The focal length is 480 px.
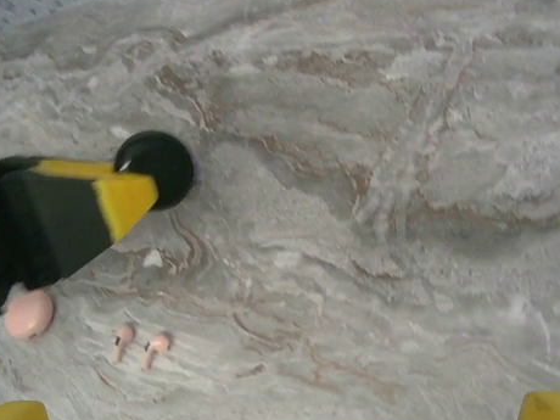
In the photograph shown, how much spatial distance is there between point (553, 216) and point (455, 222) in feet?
0.21

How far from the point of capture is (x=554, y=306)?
0.973 feet

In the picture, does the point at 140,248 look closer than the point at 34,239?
No

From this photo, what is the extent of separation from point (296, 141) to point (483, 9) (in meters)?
0.20

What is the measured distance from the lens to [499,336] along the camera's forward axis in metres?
0.30

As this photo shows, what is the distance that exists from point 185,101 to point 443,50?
0.869 ft

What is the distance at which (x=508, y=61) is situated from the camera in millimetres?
393

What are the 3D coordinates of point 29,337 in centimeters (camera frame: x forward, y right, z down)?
(43.7, -23.5, 12.0)

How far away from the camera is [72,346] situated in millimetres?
426

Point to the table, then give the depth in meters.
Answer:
(399, 312), 0.331 meters

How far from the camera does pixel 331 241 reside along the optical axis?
37.7 centimetres

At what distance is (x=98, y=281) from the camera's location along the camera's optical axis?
0.45m

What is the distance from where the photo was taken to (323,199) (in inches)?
15.67

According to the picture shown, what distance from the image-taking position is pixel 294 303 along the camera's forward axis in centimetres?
36.4

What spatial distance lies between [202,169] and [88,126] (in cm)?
19.3

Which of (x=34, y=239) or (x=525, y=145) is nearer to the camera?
(x=34, y=239)

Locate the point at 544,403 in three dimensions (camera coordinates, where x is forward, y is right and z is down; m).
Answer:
(0.084, 0.048, 0.035)
